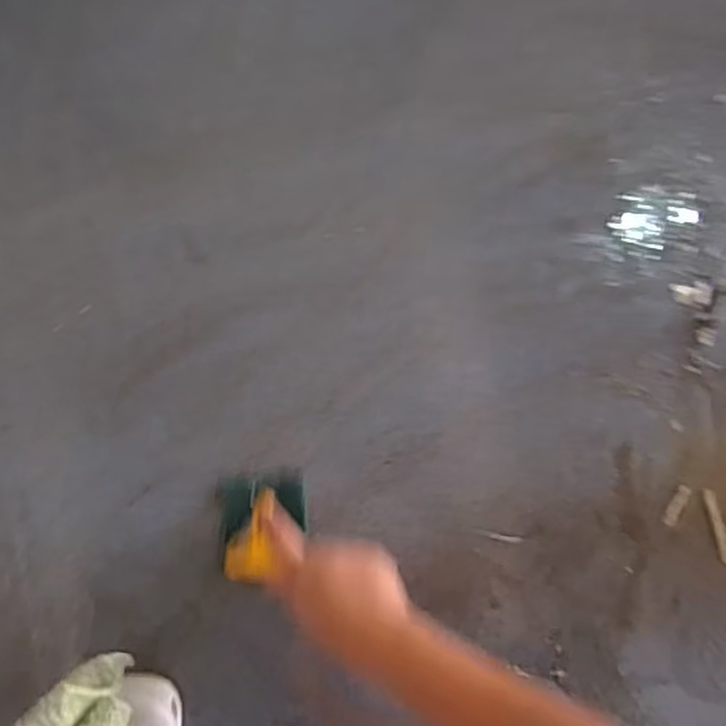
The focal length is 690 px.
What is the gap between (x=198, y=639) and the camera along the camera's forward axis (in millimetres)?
563

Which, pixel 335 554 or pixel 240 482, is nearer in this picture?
pixel 335 554

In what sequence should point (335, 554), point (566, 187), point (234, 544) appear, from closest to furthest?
point (335, 554)
point (234, 544)
point (566, 187)

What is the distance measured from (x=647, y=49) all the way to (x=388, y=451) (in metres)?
0.415

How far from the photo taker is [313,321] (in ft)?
1.929

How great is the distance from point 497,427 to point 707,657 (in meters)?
0.269

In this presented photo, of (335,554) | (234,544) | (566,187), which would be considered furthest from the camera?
(566,187)

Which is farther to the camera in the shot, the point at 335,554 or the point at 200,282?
the point at 200,282

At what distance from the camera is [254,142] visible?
22.85 inches

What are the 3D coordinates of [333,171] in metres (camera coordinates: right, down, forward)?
(-0.027, -0.162, 0.583)

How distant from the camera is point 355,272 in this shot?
1.929 ft

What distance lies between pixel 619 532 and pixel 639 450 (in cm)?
7.3

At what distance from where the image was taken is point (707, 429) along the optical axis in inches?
24.79

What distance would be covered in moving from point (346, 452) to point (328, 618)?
0.148 metres

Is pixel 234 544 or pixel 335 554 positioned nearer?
pixel 335 554

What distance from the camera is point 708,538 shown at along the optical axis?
623 mm

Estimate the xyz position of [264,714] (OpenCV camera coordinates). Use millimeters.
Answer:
(-86, 302, 580)

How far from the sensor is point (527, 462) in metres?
0.607

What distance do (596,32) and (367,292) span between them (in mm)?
301

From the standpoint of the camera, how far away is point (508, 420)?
0.609 m

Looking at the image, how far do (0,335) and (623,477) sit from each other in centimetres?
54.9

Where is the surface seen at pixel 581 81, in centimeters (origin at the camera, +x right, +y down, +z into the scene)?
(18.6, -24.4, 61.9)

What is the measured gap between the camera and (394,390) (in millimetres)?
594
